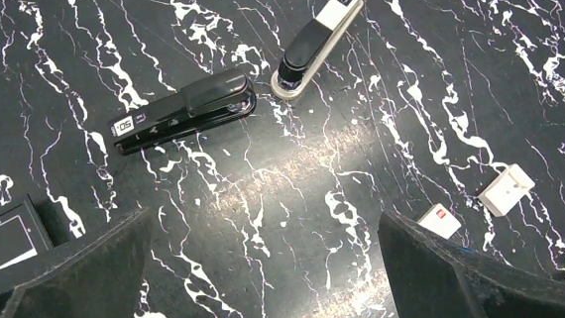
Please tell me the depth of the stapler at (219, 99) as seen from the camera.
36.1 cm
